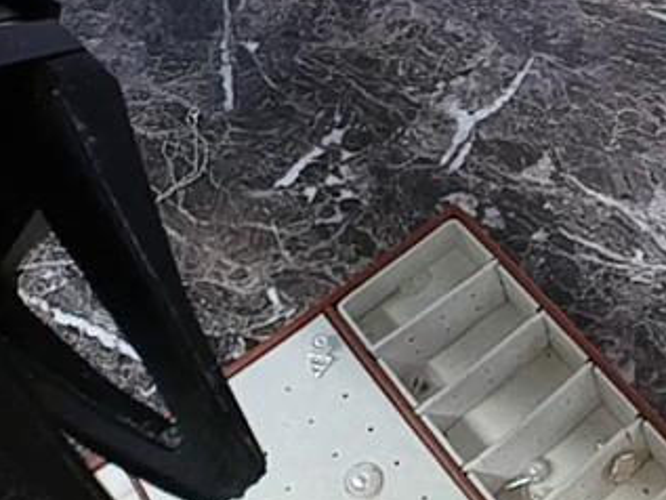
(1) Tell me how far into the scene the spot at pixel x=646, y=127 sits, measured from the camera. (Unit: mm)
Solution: 281
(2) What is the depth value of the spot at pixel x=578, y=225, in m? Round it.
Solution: 0.27
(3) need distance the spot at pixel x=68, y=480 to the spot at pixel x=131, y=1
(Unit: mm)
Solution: 375
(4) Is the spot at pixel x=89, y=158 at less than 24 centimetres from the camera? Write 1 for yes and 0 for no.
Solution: 1
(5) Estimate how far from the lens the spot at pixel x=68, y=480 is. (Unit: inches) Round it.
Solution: 3
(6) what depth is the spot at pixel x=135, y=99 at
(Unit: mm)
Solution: 358
